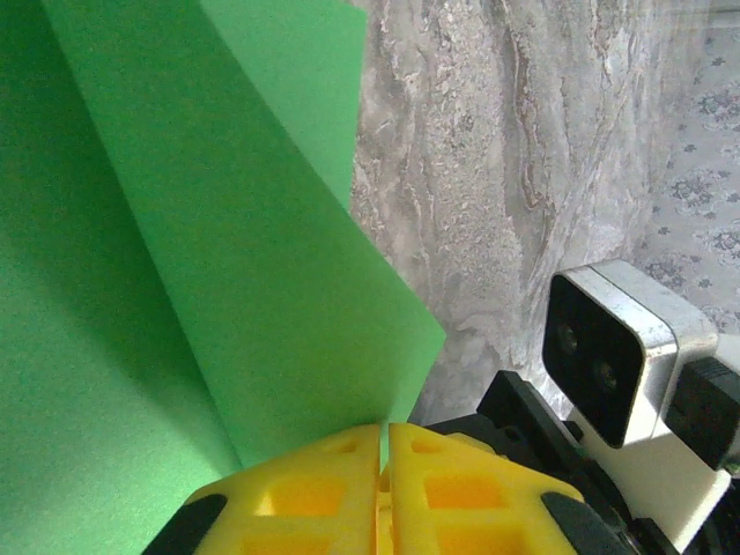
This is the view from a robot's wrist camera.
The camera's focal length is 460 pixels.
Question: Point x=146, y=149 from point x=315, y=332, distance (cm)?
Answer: ~4.1 cm

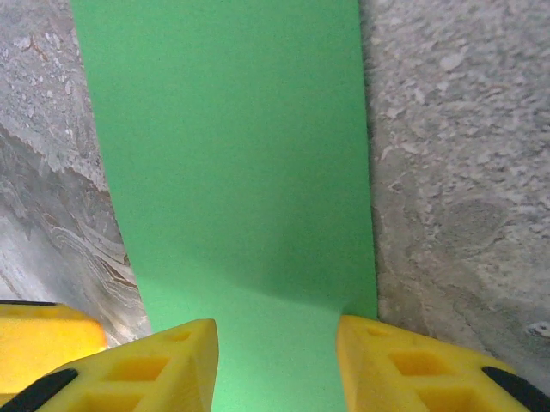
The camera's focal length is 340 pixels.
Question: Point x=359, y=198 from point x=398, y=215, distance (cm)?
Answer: ~0.9 cm

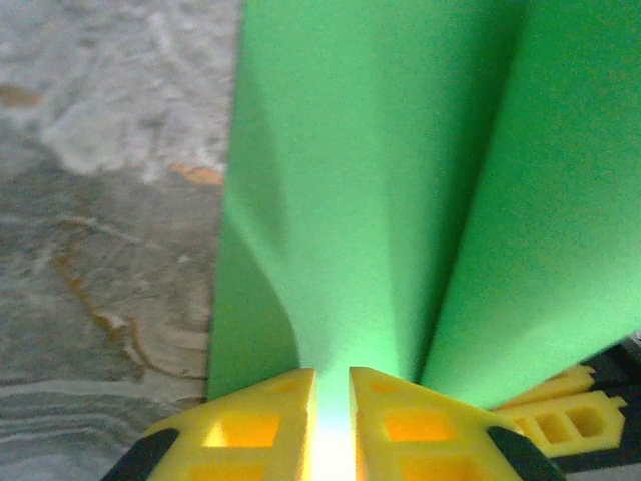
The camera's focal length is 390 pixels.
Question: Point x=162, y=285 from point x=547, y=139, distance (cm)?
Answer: ~6.9 cm

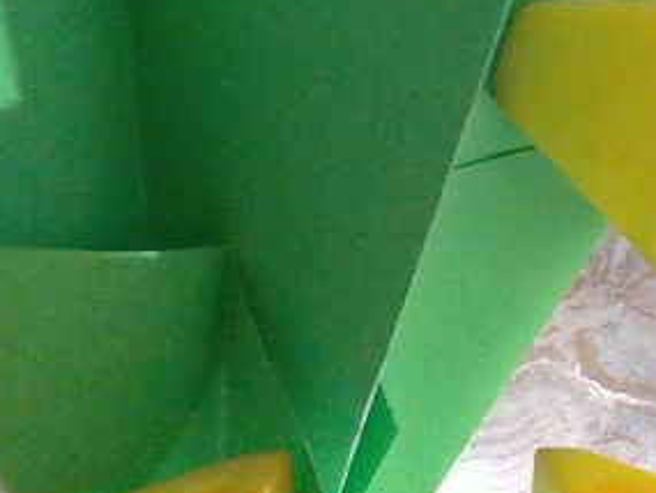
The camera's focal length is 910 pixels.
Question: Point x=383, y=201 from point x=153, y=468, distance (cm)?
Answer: ~4.1 cm

